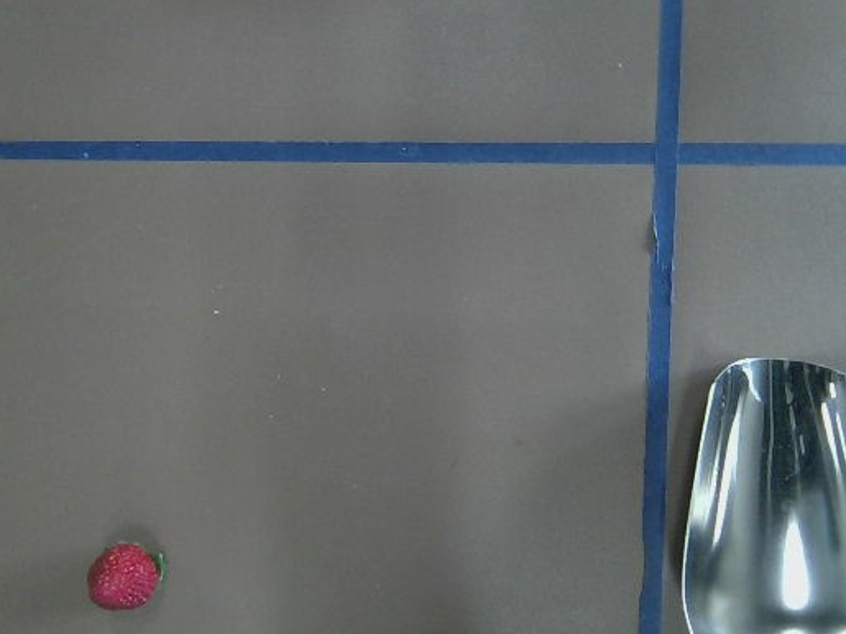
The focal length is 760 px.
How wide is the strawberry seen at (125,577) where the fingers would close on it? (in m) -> 0.035 m
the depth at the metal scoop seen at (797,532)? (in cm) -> Roughly 32.5 cm.
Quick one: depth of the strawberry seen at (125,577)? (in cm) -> It's about 35.4 cm away.
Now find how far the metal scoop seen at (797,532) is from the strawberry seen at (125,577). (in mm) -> My estimate is 300 mm.
